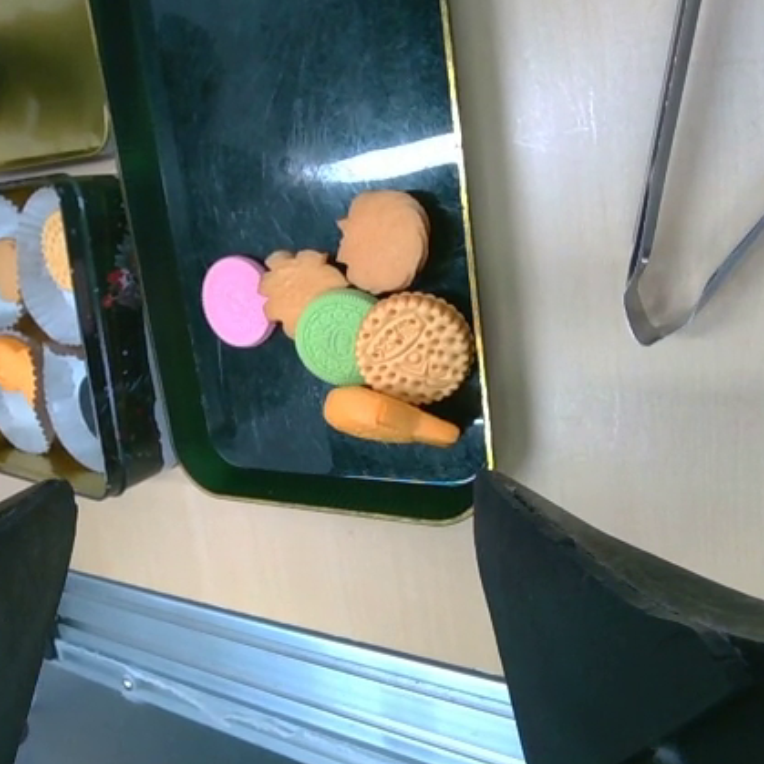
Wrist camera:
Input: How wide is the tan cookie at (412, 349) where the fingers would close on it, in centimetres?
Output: About 4.6cm across.
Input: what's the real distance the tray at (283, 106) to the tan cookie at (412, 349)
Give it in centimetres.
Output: That's roughly 12.4cm.
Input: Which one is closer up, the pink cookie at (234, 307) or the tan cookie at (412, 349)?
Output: The tan cookie, it seems.
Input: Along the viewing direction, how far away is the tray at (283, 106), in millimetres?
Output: The tray at (283, 106) sits about 316mm away.
